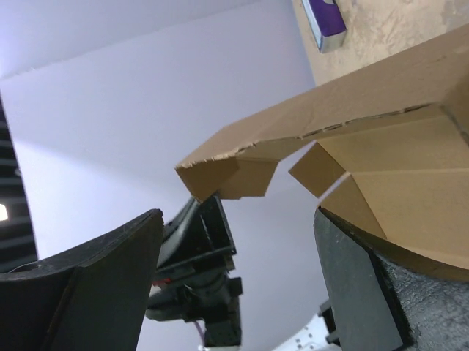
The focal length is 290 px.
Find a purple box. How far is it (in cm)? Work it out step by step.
Pixel: (323, 12)
Edge pixels: (311, 27), (341, 17)
Apparent size = sqrt((341 - 311)^2 + (27 - 17)^2) = 32 px
Physical size: about 5.4 cm
Distance = focal length * physical size / apparent size = 290 * 5.4 / 32 = 48.9 cm
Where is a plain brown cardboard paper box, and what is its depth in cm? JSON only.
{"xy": [404, 186], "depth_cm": 23.3}
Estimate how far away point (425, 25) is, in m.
0.288
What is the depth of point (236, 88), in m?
0.812
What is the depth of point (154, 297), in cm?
38.7
